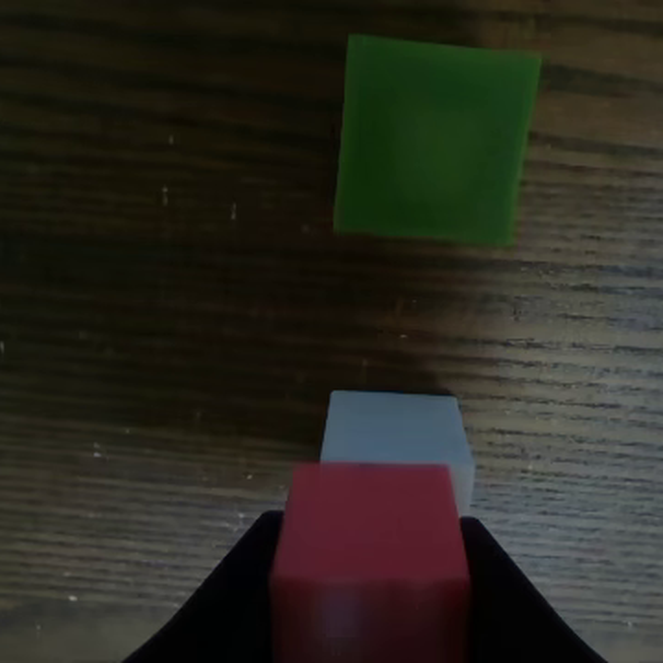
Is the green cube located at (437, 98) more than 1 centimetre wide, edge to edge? yes
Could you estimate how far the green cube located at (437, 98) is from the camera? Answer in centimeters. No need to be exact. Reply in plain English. In camera coordinates, the green cube located at (437, 98) has a depth of 8 centimetres.
